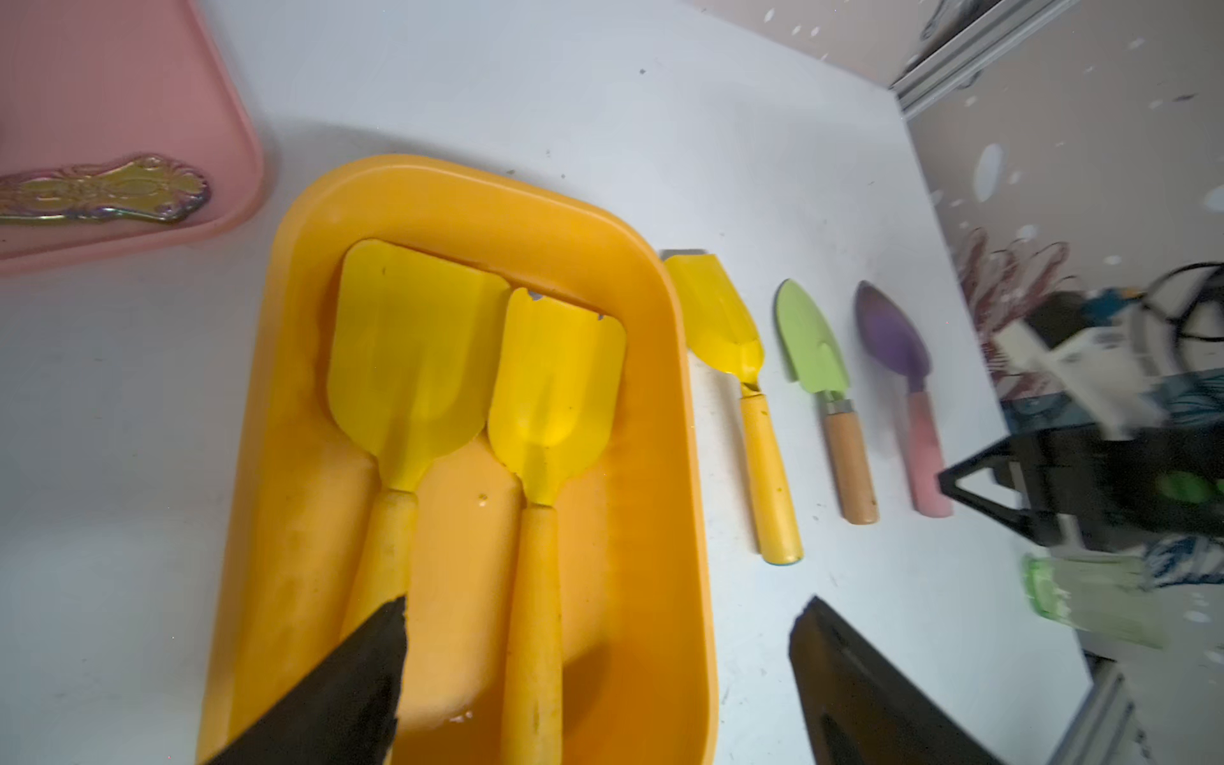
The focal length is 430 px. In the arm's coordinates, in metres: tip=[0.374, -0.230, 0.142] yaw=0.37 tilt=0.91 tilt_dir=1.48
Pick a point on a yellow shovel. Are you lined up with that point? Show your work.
Yellow shovel: pixel (563, 346)
Spot straight below the gripper: (469, 568)
Gap right in the image ~ 0.031 m
Gap up in the image ~ 0.100 m
Image right, in the arm's axes = (cos(yaw), sin(yaw)) = (cos(0.37), sin(0.37)) = (0.932, 0.362)
Image up, in the arm's axes = (-sin(yaw), cos(yaw)) = (-0.362, 0.932)
Move = gap right * image right + gap up * image up = 0.031 * (0.932, 0.362) + 0.100 * (-0.362, 0.932) = (-0.007, 0.104) m
Goal = tip + move = (0.374, -0.230) + (-0.007, 0.104) = (0.367, -0.126) m
Distance to move = sqrt((-0.007)**2 + 0.104**2) = 0.104 m
Lined up (within 0.02 m)? 0.104 >= 0.02, so no
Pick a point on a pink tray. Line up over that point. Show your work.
Pink tray: pixel (116, 86)
Spot straight below the gripper: (469, 568)
Gap right in the image ~ -0.160 m
Gap up in the image ~ 0.178 m
Image right, in the arm's axes = (cos(yaw), sin(yaw)) = (cos(0.37), sin(0.37)) = (0.932, 0.362)
Image up, in the arm's axes = (-sin(yaw), cos(yaw)) = (-0.362, 0.932)
Move = gap right * image right + gap up * image up = -0.160 * (0.932, 0.362) + 0.178 * (-0.362, 0.932) = (-0.214, 0.108) m
Goal = tip + move = (0.374, -0.230) + (-0.214, 0.108) = (0.160, -0.122) m
Distance to move = sqrt((-0.214)**2 + 0.108**2) = 0.240 m
Lined up to begin with (within 0.02 m)? 0.240 >= 0.02, so no
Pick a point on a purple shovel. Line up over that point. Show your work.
Purple shovel: pixel (886, 330)
Spot straight below the gripper: (469, 568)
Gap right in the image ~ 0.354 m
Gap up in the image ~ 0.177 m
Image right, in the arm's axes = (cos(yaw), sin(yaw)) = (cos(0.37), sin(0.37)) = (0.932, 0.362)
Image up, in the arm's axes = (-sin(yaw), cos(yaw)) = (-0.362, 0.932)
Move = gap right * image right + gap up * image up = 0.354 * (0.932, 0.362) + 0.177 * (-0.362, 0.932) = (0.266, 0.293) m
Goal = tip + move = (0.374, -0.230) + (0.266, 0.293) = (0.640, 0.063) m
Distance to move = sqrt(0.266**2 + 0.293**2) = 0.396 m
Lined up to begin with (within 0.02 m)? 0.396 >= 0.02, so no
